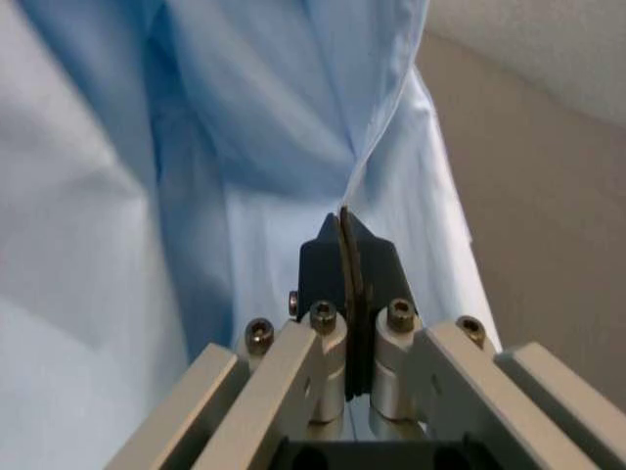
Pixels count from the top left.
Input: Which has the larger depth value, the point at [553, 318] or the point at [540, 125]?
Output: I'd go with the point at [540, 125].
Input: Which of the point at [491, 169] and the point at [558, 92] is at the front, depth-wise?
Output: The point at [491, 169], it seems.
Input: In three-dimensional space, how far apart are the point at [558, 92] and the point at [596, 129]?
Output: 1.8 inches
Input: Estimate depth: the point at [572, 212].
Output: The camera is 10.5 inches from the point at [572, 212].
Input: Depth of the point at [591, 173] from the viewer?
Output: 11.6 inches from the camera.
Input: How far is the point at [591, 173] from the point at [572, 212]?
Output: 2.2 inches
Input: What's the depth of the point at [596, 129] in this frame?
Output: The camera is 12.8 inches from the point at [596, 129].
